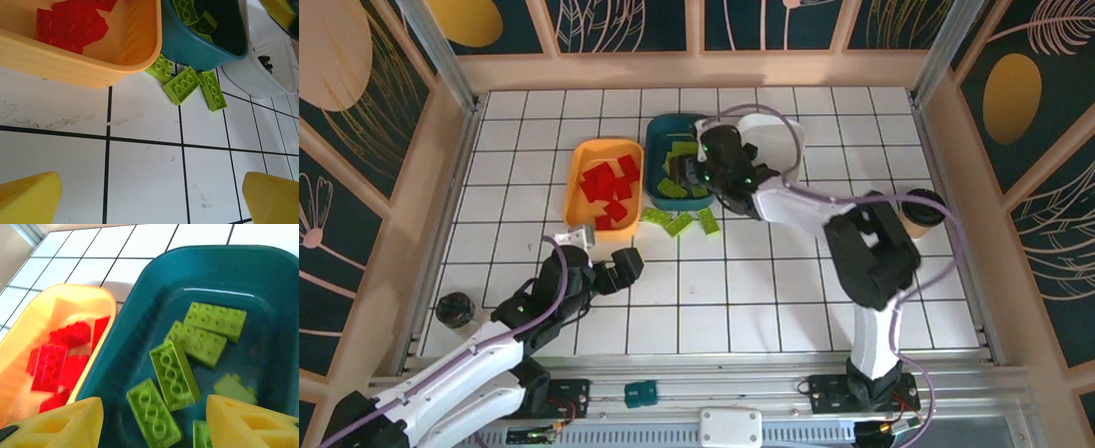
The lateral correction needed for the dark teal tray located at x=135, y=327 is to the left.
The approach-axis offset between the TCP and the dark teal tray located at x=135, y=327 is 14 cm.
